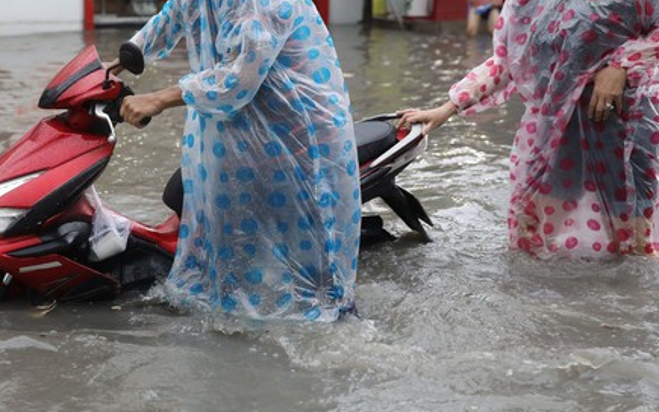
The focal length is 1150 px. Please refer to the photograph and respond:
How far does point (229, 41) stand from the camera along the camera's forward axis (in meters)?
3.48

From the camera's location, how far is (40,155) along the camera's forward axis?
3.71 metres

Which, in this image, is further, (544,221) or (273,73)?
(544,221)

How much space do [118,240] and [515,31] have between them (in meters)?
1.79

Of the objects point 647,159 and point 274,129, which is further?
point 647,159

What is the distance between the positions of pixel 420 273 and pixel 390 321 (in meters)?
0.70

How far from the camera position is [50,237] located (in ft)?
12.2

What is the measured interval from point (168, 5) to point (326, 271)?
108cm

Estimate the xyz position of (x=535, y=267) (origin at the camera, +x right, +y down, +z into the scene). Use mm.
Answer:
(828, 245, 4728)

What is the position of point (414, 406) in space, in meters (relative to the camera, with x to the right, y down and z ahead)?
(0.24, 0.56, 3.29)

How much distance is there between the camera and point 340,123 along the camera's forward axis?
372 centimetres

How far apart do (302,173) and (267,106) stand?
244 mm

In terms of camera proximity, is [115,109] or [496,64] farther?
[496,64]

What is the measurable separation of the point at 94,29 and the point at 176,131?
8323mm

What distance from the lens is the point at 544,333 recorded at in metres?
3.97

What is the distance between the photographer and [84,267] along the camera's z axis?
3.86 m

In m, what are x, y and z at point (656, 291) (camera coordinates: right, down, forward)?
(1.22, 0.32, 4.42)

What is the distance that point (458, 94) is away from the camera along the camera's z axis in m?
4.65

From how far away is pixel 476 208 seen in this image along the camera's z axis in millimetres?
5978

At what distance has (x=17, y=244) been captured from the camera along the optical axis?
3.67 metres

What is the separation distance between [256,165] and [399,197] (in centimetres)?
137
